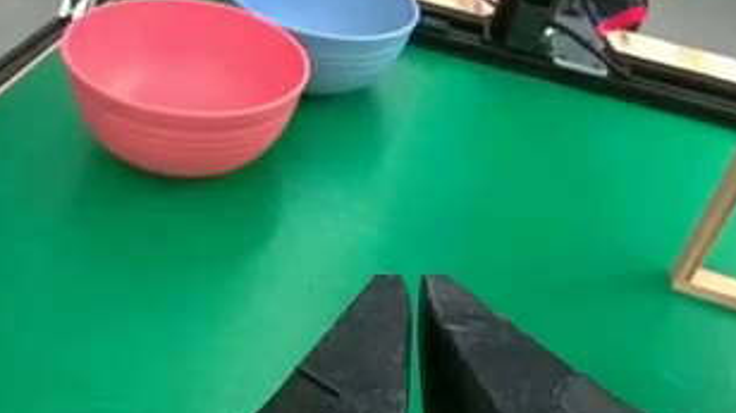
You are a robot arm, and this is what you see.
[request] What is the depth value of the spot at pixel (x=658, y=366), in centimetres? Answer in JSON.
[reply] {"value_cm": 44.4}
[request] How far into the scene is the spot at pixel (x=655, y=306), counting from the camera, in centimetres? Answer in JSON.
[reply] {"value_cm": 48.6}
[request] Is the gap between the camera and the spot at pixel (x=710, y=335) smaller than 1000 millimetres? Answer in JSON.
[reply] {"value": true}
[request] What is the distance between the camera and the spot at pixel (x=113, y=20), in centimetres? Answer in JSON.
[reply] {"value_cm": 52.1}
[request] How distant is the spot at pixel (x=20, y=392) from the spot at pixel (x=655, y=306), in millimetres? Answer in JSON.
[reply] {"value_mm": 362}
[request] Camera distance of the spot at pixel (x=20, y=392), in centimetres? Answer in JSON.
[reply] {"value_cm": 34.6}
